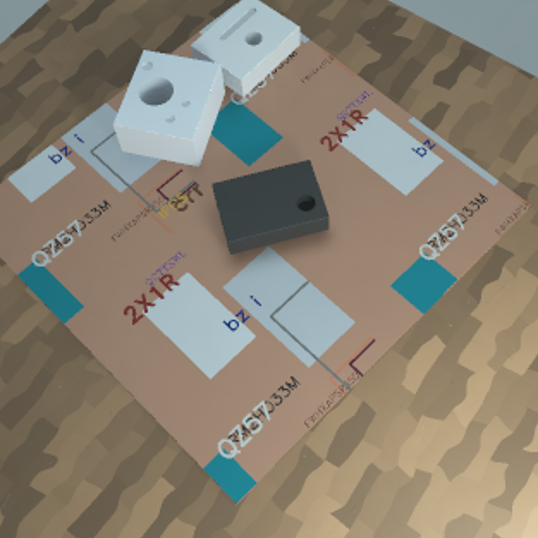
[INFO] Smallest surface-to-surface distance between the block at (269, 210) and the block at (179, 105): 44 mm
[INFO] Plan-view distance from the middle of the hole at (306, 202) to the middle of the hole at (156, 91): 209 mm
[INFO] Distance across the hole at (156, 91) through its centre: 39 mm
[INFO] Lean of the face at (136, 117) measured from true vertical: 90°
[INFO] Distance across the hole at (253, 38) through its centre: 21 mm
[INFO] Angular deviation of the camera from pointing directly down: 26°
